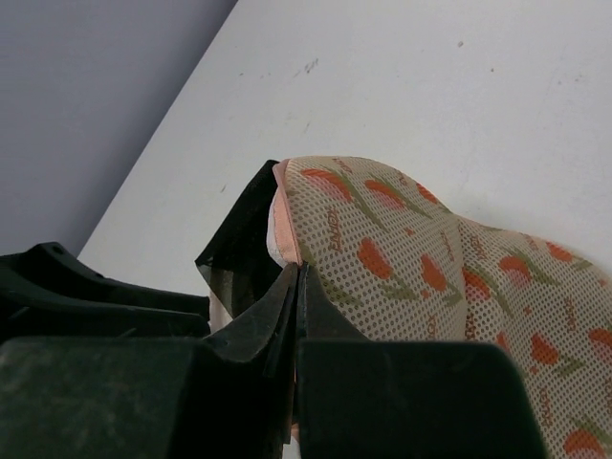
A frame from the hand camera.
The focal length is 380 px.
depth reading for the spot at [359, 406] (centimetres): 3.0
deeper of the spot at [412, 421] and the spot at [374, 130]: spot at [374, 130]
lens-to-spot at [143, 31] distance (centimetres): 62.7
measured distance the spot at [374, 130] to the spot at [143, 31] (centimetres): 45.3
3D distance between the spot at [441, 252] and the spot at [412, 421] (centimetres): 21.5
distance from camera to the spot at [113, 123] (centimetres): 63.5
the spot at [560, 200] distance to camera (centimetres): 33.6
